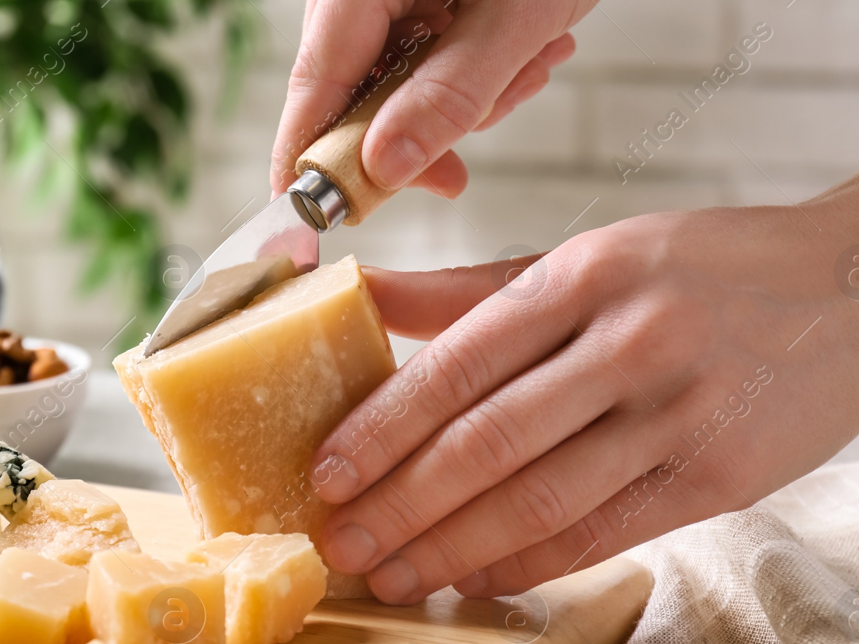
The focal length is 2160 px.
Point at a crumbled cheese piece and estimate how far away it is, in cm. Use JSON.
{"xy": [63, 524], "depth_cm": 58.5}
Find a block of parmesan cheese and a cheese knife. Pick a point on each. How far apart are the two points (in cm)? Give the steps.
Block of parmesan cheese: pixel (265, 402), depth: about 59.5 cm
Cheese knife: pixel (295, 210), depth: about 61.1 cm
Offset across the image: about 5.3 cm
Depth offset = 61.1 - 59.5 = 1.6 cm
Straight-line distance = sqrt(offset across the image^2 + depth offset^2) = sqrt(5.3^2 + 1.6^2) = 5.5 cm
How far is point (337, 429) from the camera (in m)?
0.594
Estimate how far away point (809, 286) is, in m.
0.573
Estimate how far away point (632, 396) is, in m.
0.567
